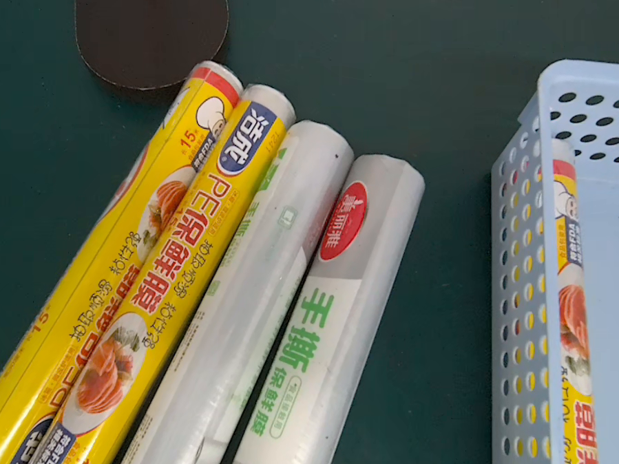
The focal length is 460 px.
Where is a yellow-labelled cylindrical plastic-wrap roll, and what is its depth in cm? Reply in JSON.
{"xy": [141, 336], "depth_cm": 26.3}
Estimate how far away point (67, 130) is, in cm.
35.2
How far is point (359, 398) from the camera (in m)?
0.285
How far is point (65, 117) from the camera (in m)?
0.356
